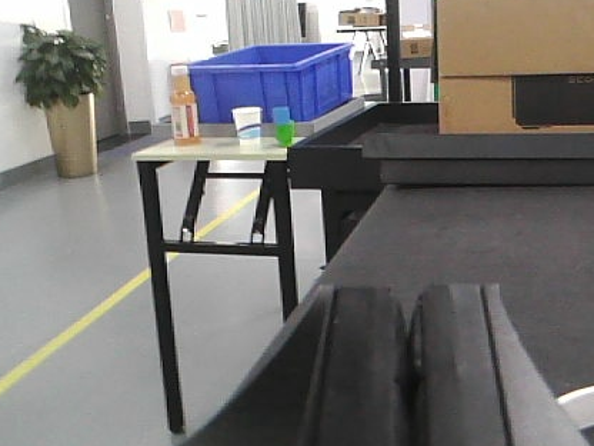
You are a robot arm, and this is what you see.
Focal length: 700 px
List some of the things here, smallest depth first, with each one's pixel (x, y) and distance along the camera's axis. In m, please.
green cup: [284, 132], 1.809 m
orange bottle: [183, 102], 1.834 m
white paper cup: [247, 120], 1.887 m
blue plastic crate: [311, 80], 2.070 m

